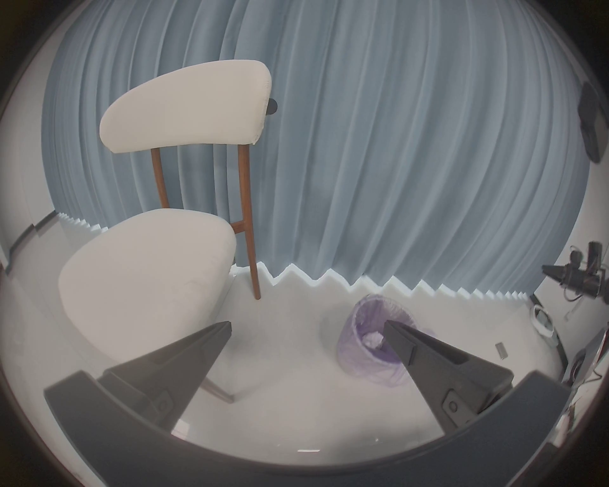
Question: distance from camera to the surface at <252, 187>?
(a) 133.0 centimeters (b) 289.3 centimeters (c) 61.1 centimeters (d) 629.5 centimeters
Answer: c

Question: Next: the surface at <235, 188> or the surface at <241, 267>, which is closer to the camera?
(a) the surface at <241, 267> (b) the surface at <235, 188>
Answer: b

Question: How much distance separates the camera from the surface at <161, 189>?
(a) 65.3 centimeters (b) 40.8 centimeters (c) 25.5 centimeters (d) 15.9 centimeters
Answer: b

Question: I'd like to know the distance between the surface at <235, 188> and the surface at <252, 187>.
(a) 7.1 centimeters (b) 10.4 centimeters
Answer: a

